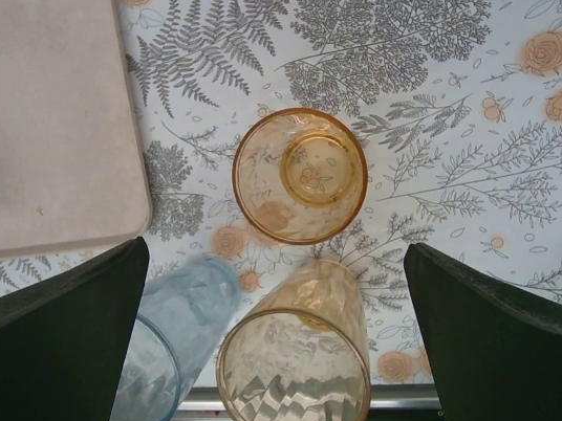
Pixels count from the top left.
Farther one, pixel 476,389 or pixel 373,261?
Pixel 373,261
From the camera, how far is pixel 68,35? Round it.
0.36 m
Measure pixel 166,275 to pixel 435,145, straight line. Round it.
0.23 m
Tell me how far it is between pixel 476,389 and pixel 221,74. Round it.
0.30 m
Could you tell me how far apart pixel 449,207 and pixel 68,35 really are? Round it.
0.36 m
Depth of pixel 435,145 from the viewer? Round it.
0.31 m
